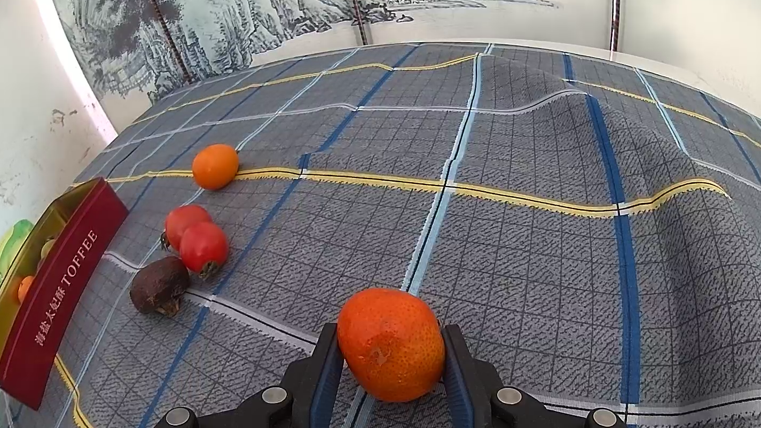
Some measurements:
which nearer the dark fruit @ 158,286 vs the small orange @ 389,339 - the small orange
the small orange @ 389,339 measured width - 3.1 cm
